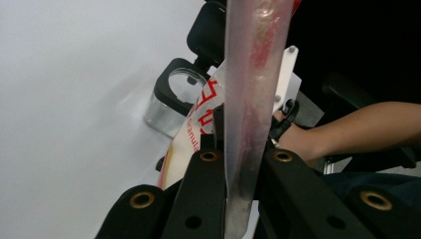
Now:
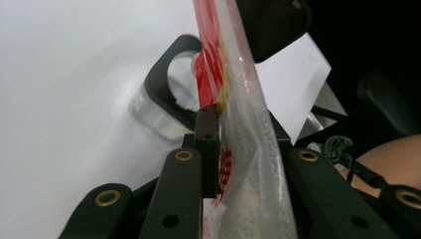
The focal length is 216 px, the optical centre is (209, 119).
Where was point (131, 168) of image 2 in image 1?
[150, 163]
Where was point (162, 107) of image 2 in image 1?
[167, 104]
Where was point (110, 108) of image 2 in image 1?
[130, 120]
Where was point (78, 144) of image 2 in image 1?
[109, 147]
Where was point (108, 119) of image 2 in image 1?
[129, 128]
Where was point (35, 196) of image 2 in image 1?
[82, 184]
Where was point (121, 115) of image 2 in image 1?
[138, 124]
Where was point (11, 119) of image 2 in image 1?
[63, 131]
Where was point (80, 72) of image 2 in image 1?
[106, 98]
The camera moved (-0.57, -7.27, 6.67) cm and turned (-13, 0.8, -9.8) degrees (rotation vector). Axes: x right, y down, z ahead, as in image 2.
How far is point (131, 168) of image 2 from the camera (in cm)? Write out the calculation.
In image 1: (150, 163)
Lens distortion: small
Without the rotation = (150, 163) rotated by (13, -0.8, 9.8) degrees = (145, 103)
Shift in y = 103 − 168 = -65 px
Pixels from centre = 103 − 119 = -16 px
Depth = (focal length × move down − pixels from centre × move ahead) / shift = (216 × (-7.27) − (-16) × 6.67) / (-65) = (-1570.32 − (-106.72)) / (-65) = -1463.6 / (-65) = 22.5 cm
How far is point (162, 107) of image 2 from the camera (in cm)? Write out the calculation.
In image 1: (167, 104)
Lens distortion: small
Without the rotation = (167, 104) rotated by (13, -0.8, 9.8) degrees = (169, 45)
Shift in y = 45 − 107 = -62 px
Pixels from centre = 45 − 119 = -74 px
Depth = (focal length × move down − pixels from centre × move ahead) / shift = (216 × (-7.27) − (-74) × 6.67) / (-62) = (-1570.32 − (-493.58)) / (-62) = -1076.74 / (-62) = 17.4 cm
